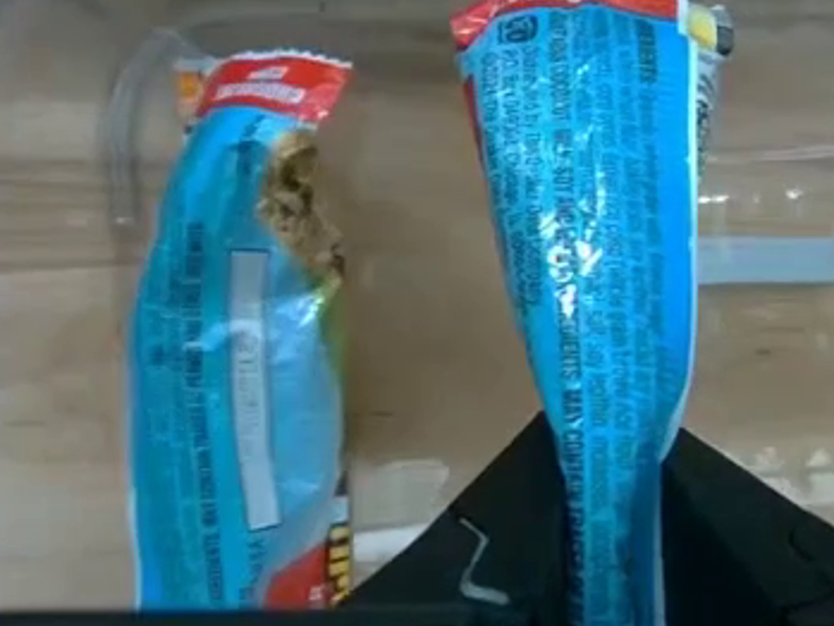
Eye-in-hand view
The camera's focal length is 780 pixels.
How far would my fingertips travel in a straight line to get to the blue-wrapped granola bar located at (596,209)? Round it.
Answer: Around 4 centimetres, I'd say.
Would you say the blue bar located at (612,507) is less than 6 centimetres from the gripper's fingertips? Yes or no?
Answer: yes
